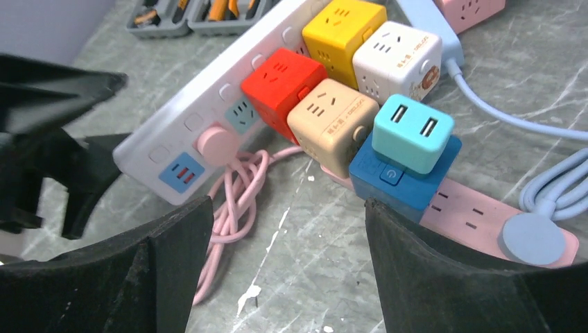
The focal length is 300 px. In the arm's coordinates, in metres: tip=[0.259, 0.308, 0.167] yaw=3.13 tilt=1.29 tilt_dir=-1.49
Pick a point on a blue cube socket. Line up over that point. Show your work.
Blue cube socket: at (413, 127)
Spot straight below the gripper: (348, 246)
Offset right in the picture ~ 0.065 m
Offset up in the picture ~ 0.044 m
Picture right, in the arm's axes = (cos(yaw), sin(yaw)) = (cos(3.13), sin(3.13)) = (-1.000, 0.012)
Picture up, in the arm's axes = (-sin(yaw), cos(yaw)) = (-0.012, -1.000)
Move = offset right * picture right + offset up * picture up = 0.065 * (-1.000, 0.012) + 0.044 * (-0.012, -1.000) = (-0.066, -0.043) m
Target = tip + move = (0.259, 0.308) + (-0.066, -0.043) = (0.193, 0.265) m
Distance to move = sqrt((-0.066)**2 + (-0.043)**2) = 0.079 m
Already lined up (within 0.02 m)? 0.079 >= 0.02, so no
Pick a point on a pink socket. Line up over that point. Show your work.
Pink socket: at (215, 145)
Spot straight below the gripper: (348, 246)
Offset right in the picture ~ -0.104 m
Offset up in the picture ~ 0.086 m
Picture right, in the arm's axes = (cos(yaw), sin(yaw)) = (cos(3.13), sin(3.13)) = (-1.000, 0.012)
Picture up, in the arm's axes = (-sin(yaw), cos(yaw)) = (-0.012, -1.000)
Move = offset right * picture right + offset up * picture up = -0.104 * (-1.000, 0.012) + 0.086 * (-0.012, -1.000) = (0.103, -0.087) m
Target = tip + move = (0.259, 0.308) + (0.103, -0.087) = (0.362, 0.221) m
Distance to move = sqrt(0.103**2 + (-0.087)**2) = 0.135 m
Already lined up (within 0.02 m)? 0.135 >= 0.02, so no
